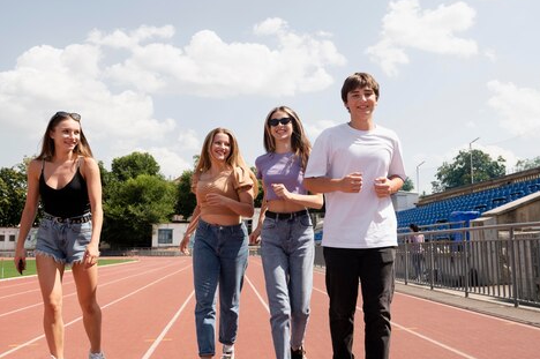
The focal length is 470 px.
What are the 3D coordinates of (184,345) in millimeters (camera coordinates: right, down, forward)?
(-923, 1783, 4962)

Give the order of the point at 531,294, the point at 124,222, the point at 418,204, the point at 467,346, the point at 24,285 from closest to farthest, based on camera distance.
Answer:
the point at 467,346
the point at 531,294
the point at 24,285
the point at 418,204
the point at 124,222

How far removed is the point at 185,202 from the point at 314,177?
7137 centimetres

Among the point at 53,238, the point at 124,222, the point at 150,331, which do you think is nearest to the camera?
the point at 53,238

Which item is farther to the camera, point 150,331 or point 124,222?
point 124,222

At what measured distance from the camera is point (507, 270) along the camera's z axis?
24.6ft

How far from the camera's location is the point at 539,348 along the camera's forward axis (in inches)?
176

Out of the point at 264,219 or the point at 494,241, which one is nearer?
the point at 264,219

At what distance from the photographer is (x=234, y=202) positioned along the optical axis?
11.4 ft

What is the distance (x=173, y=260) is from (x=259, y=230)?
3755cm

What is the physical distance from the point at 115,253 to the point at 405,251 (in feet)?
172

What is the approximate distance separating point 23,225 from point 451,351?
394 cm

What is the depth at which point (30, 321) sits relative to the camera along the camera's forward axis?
22.8 feet

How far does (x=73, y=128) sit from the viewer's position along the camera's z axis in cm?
350

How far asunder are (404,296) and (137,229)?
2126 inches

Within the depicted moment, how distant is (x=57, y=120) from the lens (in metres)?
3.49

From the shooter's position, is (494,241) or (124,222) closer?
(494,241)

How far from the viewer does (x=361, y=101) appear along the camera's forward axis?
3062mm

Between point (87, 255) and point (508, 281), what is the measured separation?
6742 millimetres

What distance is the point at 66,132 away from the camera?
3469 mm

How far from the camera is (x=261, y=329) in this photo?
5.85m

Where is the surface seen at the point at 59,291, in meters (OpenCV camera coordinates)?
(-1.51, 0.80, 3.33)

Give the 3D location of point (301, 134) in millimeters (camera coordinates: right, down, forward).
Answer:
(240, -340, 3559)
